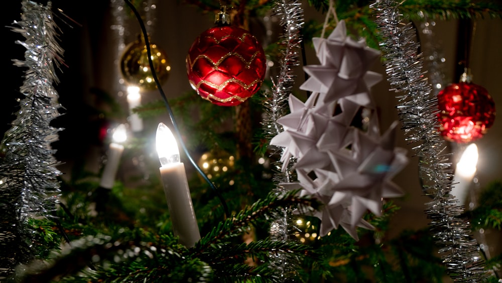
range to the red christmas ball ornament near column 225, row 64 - 322 mm
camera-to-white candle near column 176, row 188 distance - 298 mm
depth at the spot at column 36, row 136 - 301 mm
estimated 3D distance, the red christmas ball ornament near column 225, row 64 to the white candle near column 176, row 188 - 105 mm
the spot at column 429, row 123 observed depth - 311 mm
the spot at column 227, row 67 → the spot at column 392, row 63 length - 130 mm
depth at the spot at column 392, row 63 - 316 mm
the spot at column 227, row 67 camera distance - 323 mm
